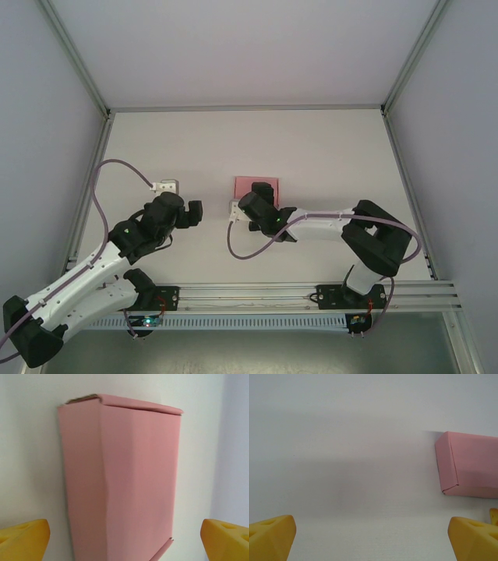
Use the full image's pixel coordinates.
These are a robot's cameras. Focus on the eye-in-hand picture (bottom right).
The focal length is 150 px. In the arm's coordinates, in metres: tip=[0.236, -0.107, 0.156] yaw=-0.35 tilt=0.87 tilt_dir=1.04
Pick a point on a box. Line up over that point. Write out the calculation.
Box: pixel (468, 465)
Where the gripper would land: (354, 527)
Offset right in the image ≈ 0.174 m
Offset up in the image ≈ 0.092 m
Image right, in the arm's axes = (cos(yaw), sin(yaw)) = (cos(-0.35), sin(-0.35)) = (0.939, -0.343)
Image up, in the arm's axes = (-sin(yaw), cos(yaw)) = (0.343, 0.939)
Move = offset right × image right + offset up × image up = 0.174 × (0.939, -0.343) + 0.092 × (0.343, 0.939) = (0.195, 0.027) m
Target = tip + move = (0.236, -0.107) + (0.195, 0.027) = (0.431, -0.080) m
Length of the move = √(0.195² + 0.027²) = 0.197 m
Lined up before the move (within 0.02 m)? 0.197 ≥ 0.02, so no
